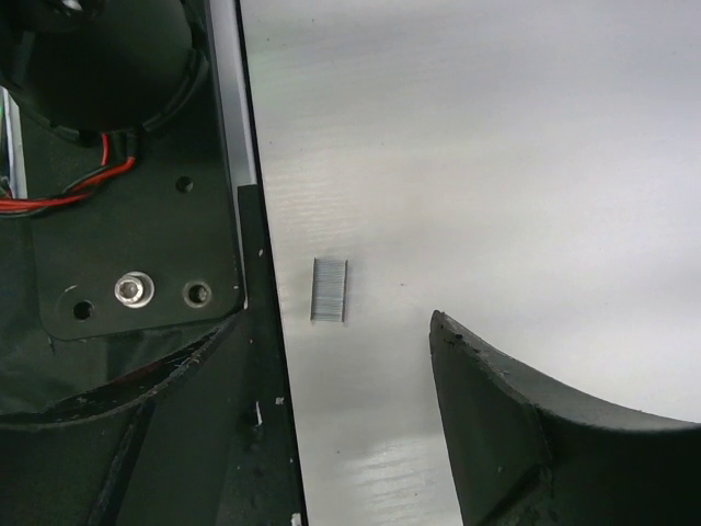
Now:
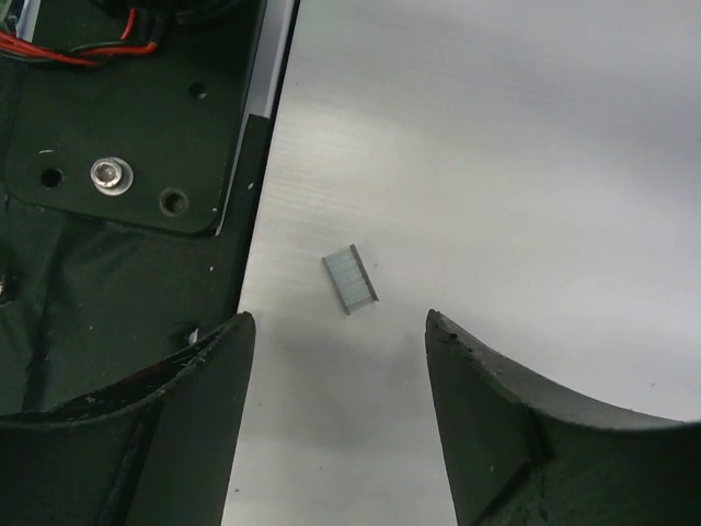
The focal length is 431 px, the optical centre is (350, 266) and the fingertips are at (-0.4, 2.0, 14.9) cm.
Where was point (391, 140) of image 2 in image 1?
[375, 164]
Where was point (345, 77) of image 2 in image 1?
[313, 121]
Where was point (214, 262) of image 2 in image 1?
[251, 334]
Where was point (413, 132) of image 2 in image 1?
[393, 148]
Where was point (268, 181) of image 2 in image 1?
[276, 242]
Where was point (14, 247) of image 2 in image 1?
[69, 382]
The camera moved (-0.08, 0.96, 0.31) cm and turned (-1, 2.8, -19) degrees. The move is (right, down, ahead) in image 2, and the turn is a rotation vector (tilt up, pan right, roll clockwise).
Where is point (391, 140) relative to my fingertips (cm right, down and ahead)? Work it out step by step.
In image 1: (375, 164)
Lens distortion: small
With the camera's turn undone = (375, 164) rotated by (1, -2.8, 19) degrees = (387, 167)
Parallax in y = 167 − 140 = 27 px
Pixels from centre = 167 − 266 = -99 px
Depth = (focal length × move down − pixels from centre × move ahead) / parallax = (431 × 0.96 − (-99) × 0.31) / 27 = (413.76 − (-30.69)) / 27 = 444.45 / 27 = 16.5 cm
Right of the camera = (x − centre x) × depth / focal length = (391 − 350) × 16.5 / 431 = 1.6 cm
Down from the camera = (y − centre y) × depth / focal length = (140 − 266) × 16.5 / 431 = -4.8 cm
From the fingertips = (right, down, depth) − fingertips = (1.6, -4.8, 16.5) − (-0.4, 2.0, 14.9) = (2.0, -6.8, 1.6) cm
Between the fingers? no
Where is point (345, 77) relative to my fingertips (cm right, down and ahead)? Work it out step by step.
In image 1: (313, 121)
Lens distortion: small
With the camera's turn undone = (313, 121) rotated by (1, -2.8, 19) degrees = (343, 105)
Parallax in y = 105 − 77 = 28 px
Pixels from centre = 105 − 266 = -161 px
Depth = (focal length × move down − pixels from centre × move ahead) / parallax = (431 × 0.96 − (-161) × 0.31) / 28 = (413.76 − (-49.91)) / 28 = 463.67 / 28 = 16.6 cm
Right of the camera = (x − centre x) × depth / focal length = (345 − 350) × 16.6 / 431 = -0.2 cm
Down from the camera = (y − centre y) × depth / focal length = (77 − 266) × 16.6 / 431 = -7.3 cm
From the fingertips = (right, down, depth) − fingertips = (-0.2, -7.3, 16.6) − (-0.4, 2.0, 14.9) = (0.2, -9.3, 1.7) cm
Between the fingers? no
